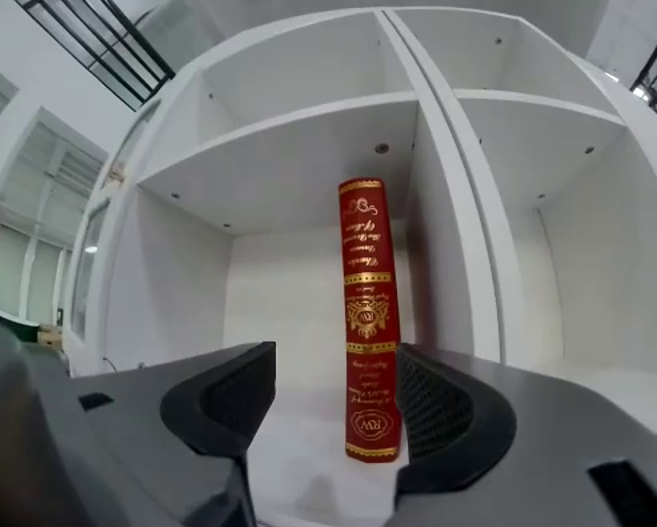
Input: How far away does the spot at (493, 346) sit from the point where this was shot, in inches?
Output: ~3.3 inches
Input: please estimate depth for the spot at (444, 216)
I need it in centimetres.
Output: ~12.7 centimetres
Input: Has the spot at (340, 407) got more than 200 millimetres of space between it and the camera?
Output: yes
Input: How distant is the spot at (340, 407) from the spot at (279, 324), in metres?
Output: ~0.180 metres
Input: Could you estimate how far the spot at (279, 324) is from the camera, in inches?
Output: ~14.5 inches
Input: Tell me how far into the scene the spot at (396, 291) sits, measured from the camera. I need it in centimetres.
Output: ~17.6 centimetres
